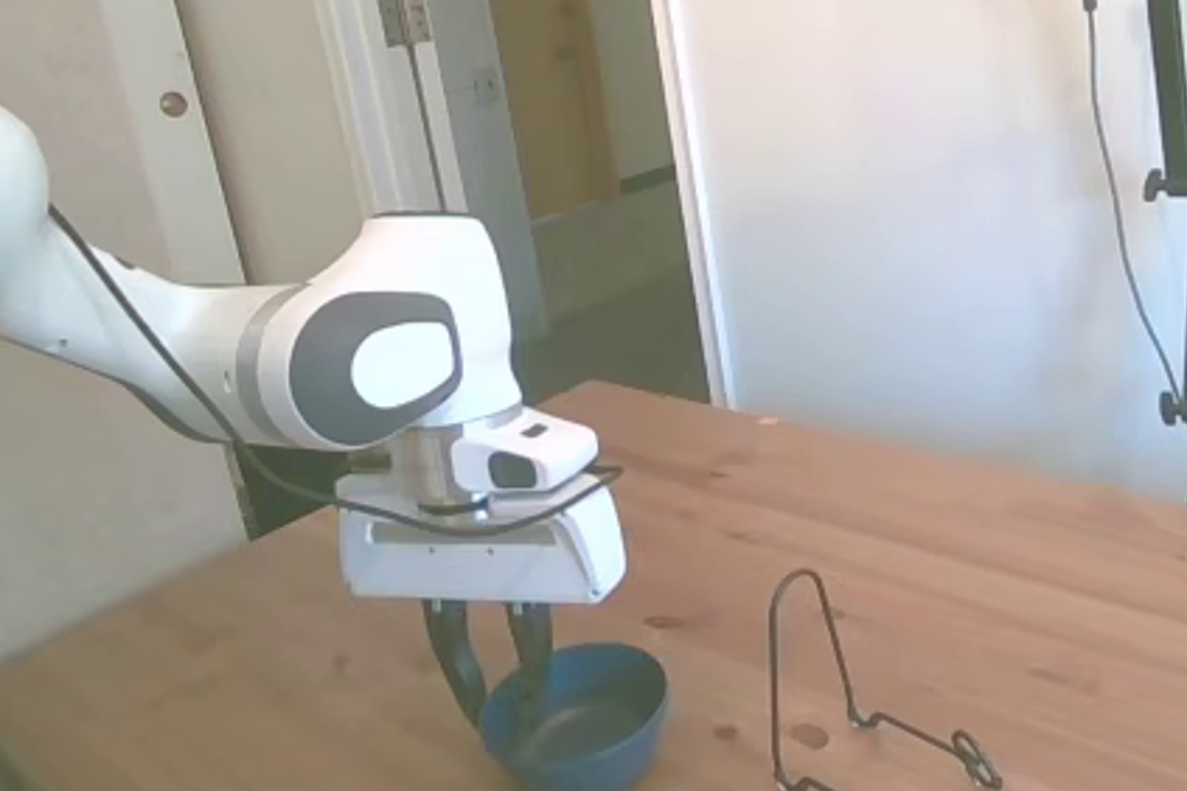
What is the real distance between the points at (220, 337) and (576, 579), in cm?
25.4
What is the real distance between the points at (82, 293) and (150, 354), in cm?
5.5
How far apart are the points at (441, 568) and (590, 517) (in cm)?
11.7
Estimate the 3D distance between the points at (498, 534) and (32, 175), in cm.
34.7
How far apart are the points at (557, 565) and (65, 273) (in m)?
0.321
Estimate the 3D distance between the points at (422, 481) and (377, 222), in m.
0.161
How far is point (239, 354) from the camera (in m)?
0.603
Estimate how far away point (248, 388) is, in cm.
59.8
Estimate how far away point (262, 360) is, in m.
0.592
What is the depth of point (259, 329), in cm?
60.2
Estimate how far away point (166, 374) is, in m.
0.631
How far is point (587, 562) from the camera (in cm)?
67.7
